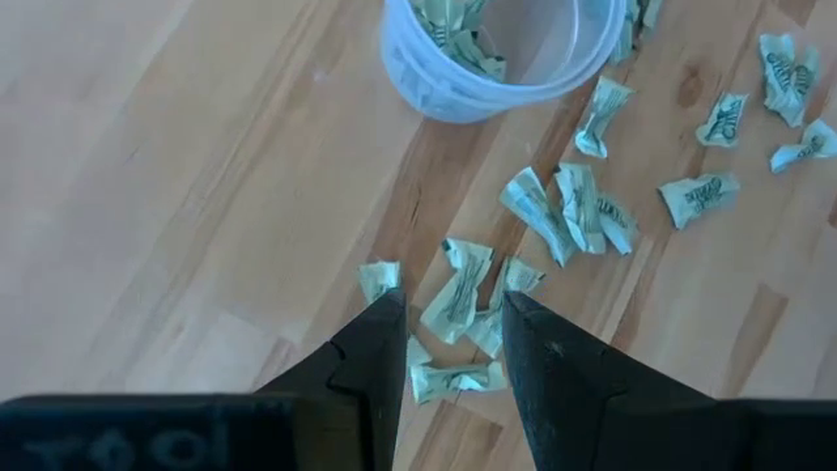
Please estimate the fingertips' distance from the round plastic cup at pixel x=553, y=37. A rough figure will do. Reply in plain English.
The round plastic cup at pixel x=553, y=37 lies roughly 23 centimeters from the fingertips.
